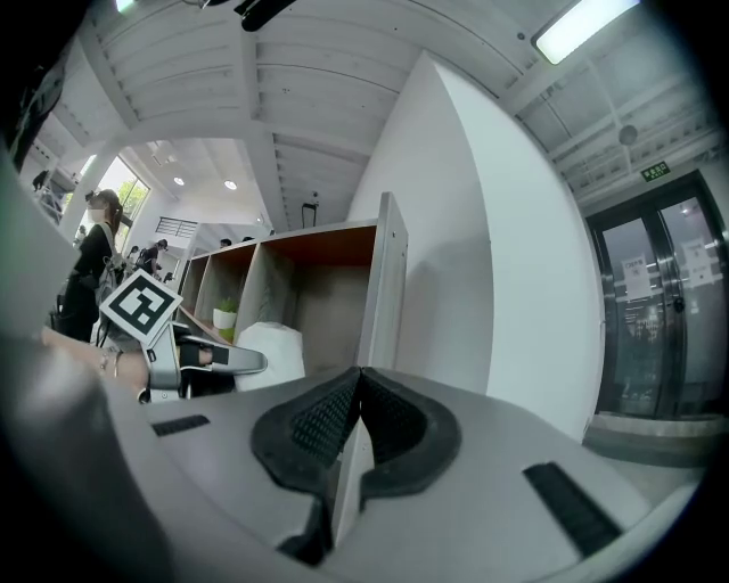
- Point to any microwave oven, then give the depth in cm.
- not in the image
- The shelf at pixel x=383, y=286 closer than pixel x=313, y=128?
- yes
